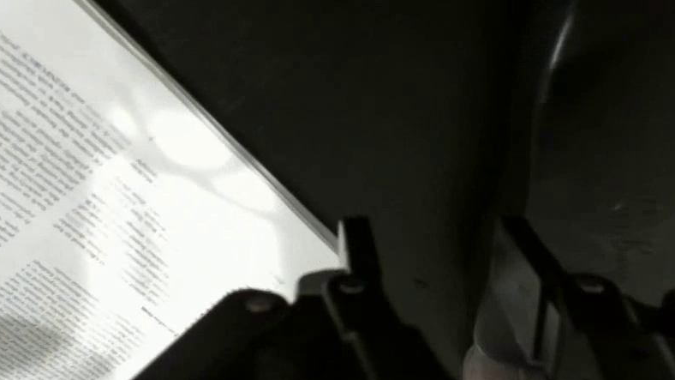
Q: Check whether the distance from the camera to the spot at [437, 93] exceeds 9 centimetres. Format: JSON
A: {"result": true}
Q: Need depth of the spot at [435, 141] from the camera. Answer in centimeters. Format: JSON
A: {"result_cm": 24.5}
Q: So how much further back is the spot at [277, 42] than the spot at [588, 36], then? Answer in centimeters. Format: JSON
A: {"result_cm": 4.3}
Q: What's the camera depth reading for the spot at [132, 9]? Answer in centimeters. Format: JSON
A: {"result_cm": 21.4}
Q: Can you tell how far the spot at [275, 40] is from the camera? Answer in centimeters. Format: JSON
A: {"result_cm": 22.0}
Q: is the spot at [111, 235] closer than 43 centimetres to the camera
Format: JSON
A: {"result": true}
